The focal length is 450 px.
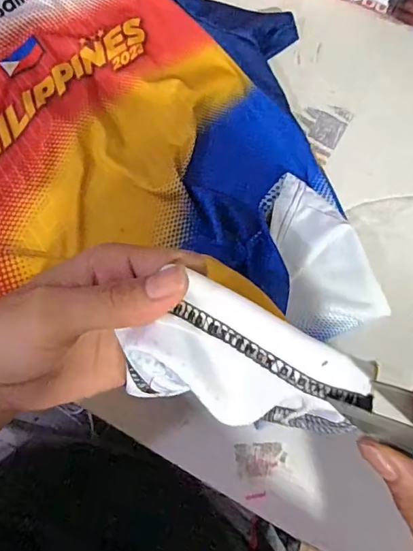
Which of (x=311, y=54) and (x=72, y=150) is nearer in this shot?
(x=72, y=150)

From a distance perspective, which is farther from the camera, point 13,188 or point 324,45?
point 324,45

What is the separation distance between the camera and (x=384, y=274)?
1.554ft

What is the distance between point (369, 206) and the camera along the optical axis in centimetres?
47.6

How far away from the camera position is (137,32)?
0.44 metres

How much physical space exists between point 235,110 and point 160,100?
7.9cm

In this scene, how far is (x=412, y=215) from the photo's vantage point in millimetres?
483

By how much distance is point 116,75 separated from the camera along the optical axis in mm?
437

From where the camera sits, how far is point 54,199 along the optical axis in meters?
0.42

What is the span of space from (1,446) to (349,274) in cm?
36.0

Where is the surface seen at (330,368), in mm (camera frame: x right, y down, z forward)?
(41, 30, 176)

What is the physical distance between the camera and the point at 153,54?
44.7 centimetres

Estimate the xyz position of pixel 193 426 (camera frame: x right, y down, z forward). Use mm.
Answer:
(-17, 127, 424)

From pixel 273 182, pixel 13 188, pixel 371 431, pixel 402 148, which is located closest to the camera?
pixel 371 431

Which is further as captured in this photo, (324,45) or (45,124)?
(324,45)

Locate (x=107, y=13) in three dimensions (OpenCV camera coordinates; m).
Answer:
(-0.108, -0.291, 0.442)

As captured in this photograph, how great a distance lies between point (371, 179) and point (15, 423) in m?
0.43

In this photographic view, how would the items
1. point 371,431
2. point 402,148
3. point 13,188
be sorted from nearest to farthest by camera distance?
point 371,431, point 13,188, point 402,148

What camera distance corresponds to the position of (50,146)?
41.2 centimetres

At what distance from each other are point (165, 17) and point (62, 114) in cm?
15.9

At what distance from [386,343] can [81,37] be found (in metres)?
0.43

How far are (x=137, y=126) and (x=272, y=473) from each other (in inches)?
13.44

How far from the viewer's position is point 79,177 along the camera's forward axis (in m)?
0.42
